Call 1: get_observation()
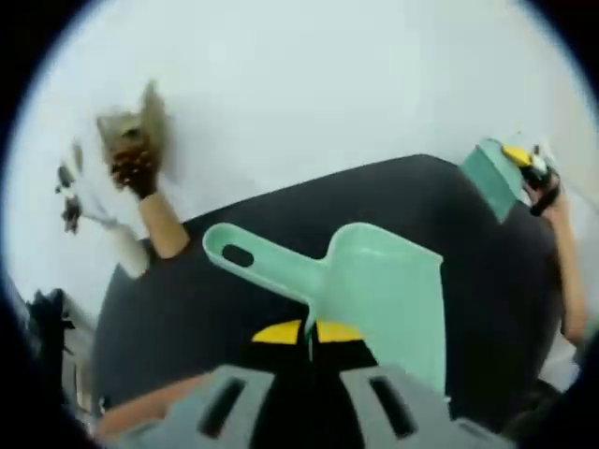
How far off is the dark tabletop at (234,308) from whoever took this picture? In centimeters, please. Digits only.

24.3

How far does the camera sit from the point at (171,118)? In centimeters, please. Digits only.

31.9

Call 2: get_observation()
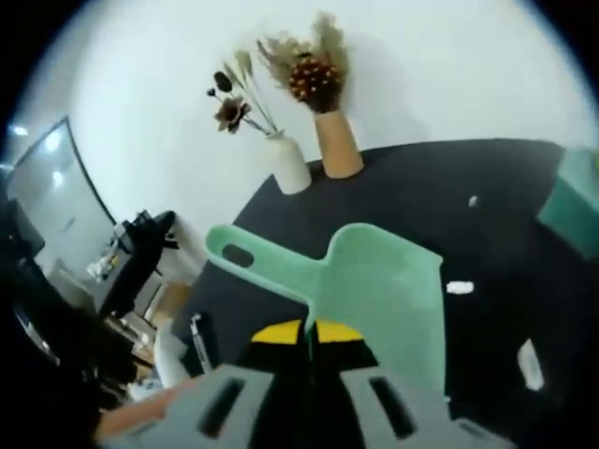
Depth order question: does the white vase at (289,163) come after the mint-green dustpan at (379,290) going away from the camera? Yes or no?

Yes.

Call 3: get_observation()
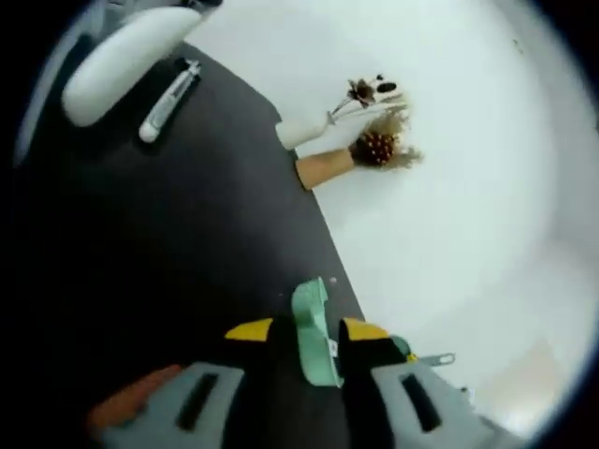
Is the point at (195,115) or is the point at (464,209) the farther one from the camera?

point at (464,209)

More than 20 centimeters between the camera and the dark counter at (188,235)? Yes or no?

No.

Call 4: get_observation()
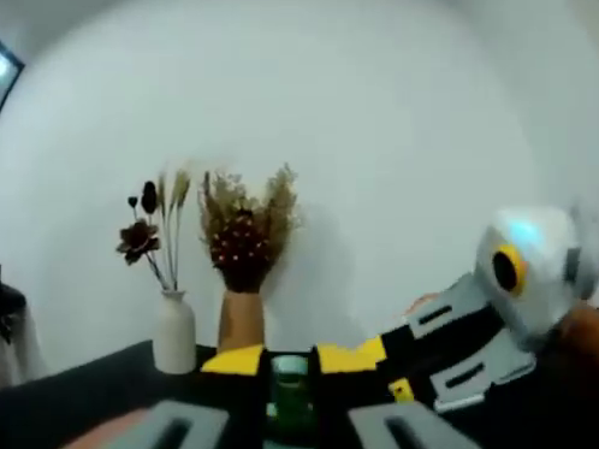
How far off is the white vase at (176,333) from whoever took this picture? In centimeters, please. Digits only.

33.0

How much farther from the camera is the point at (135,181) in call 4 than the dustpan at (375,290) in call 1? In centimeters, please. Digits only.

40.4

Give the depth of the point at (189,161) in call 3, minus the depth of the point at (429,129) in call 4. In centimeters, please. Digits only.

-46.5

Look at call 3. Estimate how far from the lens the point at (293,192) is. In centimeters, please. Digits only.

38.6

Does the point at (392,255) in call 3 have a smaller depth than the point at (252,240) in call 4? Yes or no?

No.

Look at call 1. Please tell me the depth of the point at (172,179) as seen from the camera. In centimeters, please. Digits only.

40.1

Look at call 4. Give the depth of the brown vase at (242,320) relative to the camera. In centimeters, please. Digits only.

35.8

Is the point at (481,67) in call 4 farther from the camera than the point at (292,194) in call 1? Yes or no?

Yes.

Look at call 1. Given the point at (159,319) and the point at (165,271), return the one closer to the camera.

point at (159,319)

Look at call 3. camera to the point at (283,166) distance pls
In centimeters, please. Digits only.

37.2

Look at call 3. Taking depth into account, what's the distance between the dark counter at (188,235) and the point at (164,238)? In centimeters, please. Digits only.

1.8

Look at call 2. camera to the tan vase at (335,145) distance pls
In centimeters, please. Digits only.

35.7

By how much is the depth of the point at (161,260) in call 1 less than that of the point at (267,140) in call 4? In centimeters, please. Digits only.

22.1

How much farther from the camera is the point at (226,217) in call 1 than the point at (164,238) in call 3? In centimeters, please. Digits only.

36.8

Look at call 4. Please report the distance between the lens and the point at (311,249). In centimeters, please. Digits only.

52.6

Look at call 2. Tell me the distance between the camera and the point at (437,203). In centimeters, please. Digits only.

24.7

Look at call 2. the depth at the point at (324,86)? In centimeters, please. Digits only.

27.4

